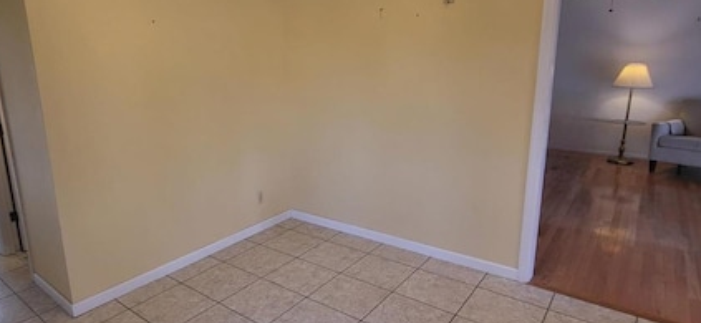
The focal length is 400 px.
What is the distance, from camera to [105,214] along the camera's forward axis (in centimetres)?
238

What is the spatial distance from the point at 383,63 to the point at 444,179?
99 cm

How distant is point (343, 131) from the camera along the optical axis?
3.52 metres

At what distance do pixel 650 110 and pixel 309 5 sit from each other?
223 inches

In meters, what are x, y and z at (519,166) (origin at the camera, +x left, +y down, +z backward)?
(-1.06, 0.02, -2.87)

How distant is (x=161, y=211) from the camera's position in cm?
275

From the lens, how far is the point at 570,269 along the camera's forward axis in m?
3.27

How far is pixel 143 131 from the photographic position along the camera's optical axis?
2.50m

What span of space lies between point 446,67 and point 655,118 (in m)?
5.15

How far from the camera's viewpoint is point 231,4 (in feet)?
9.67

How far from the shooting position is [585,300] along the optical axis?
2.89 metres

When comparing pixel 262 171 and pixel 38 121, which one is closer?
pixel 38 121

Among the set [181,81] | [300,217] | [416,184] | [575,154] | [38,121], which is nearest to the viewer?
[38,121]

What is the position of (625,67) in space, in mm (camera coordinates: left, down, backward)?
(-3749, -1366, -6302)

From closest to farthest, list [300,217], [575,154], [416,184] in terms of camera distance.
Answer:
[416,184]
[300,217]
[575,154]

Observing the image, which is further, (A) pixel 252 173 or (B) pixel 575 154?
(B) pixel 575 154

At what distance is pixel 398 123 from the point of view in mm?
3226

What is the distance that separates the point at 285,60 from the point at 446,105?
4.87ft

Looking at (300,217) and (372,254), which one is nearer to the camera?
(372,254)

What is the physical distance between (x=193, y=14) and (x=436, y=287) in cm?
257

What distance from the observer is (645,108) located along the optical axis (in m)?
6.64

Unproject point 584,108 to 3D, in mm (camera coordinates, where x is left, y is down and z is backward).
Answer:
(-3580, -882, -7045)

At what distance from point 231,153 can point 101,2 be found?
4.96ft
